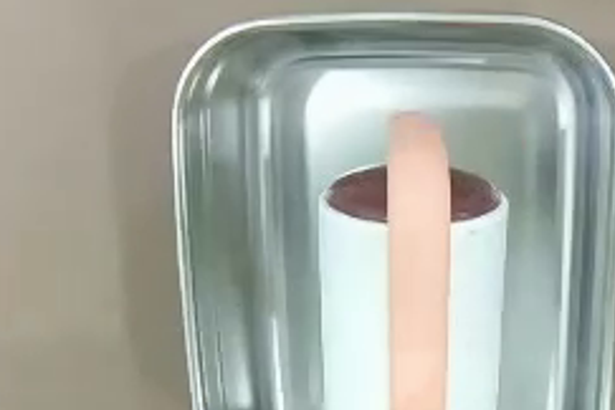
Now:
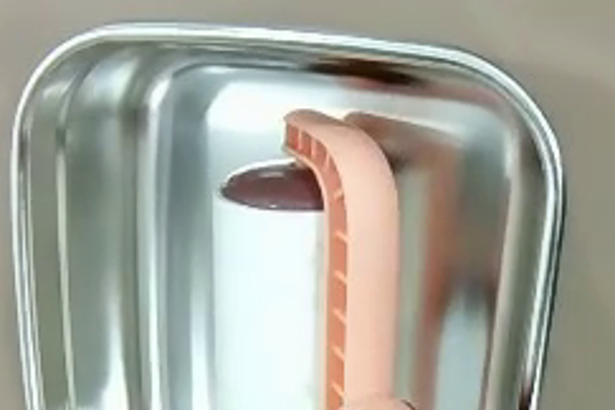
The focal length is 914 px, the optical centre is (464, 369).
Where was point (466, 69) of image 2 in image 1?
[543, 32]
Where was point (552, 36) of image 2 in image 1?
[584, 14]
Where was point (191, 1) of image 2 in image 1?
[285, 8]
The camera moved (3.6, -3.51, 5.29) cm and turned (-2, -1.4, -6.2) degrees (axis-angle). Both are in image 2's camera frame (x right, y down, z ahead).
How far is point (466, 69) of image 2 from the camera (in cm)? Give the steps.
Same point in image 1: (543, 32)
Lens distortion: too large to triangulate
Depth by eye ≈ 17.4 cm
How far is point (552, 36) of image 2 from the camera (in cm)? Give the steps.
Same point in image 1: (584, 14)
Lens distortion: too large to triangulate
Depth by eye ≈ 22.1 cm
